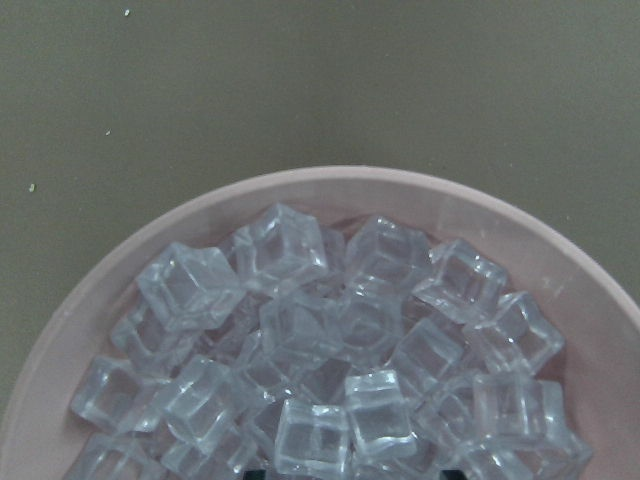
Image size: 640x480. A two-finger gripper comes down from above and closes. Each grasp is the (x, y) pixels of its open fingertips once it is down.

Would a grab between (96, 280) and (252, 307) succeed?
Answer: No

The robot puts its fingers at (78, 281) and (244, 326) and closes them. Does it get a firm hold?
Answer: No

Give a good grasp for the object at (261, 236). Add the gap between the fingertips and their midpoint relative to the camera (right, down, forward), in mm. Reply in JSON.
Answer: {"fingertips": [[141, 222], [207, 362]], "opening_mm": 53, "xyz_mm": [-50, 18, 160]}

